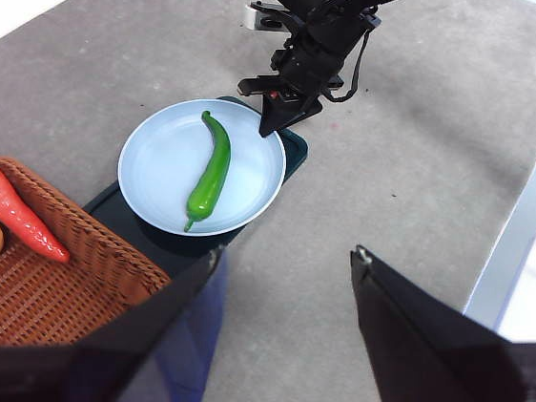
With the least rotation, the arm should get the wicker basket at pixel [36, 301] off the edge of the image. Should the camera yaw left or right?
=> right
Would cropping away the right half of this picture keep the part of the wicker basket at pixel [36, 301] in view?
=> yes
